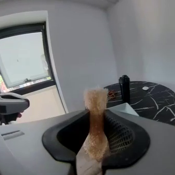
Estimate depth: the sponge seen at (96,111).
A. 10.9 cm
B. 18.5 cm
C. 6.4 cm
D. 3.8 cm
A.
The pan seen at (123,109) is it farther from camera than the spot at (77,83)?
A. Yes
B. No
B.
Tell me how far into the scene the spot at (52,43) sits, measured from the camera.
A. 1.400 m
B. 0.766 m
B.
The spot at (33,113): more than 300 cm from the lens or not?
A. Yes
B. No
B.
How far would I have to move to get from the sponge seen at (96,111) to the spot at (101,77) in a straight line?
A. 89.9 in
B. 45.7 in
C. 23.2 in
B.
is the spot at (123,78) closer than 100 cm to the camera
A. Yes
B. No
A.
